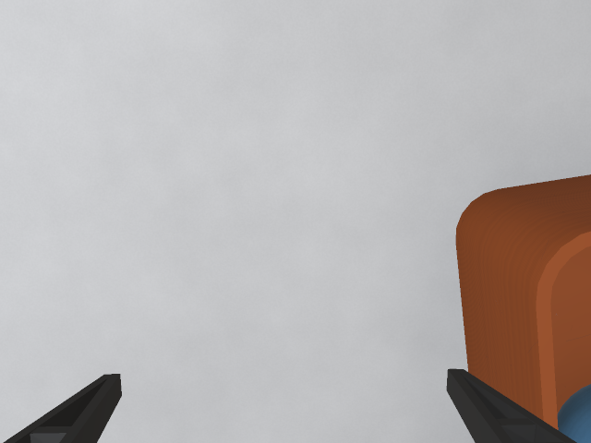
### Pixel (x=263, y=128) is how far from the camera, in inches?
approximately 8.3 in

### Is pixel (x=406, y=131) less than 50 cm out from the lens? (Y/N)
Y

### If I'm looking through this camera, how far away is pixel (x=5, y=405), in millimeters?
approximately 235 mm

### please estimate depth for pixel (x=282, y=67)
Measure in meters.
approximately 0.205 m

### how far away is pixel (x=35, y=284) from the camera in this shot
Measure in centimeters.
approximately 22.3 cm

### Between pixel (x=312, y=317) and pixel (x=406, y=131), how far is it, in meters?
approximately 0.089 m

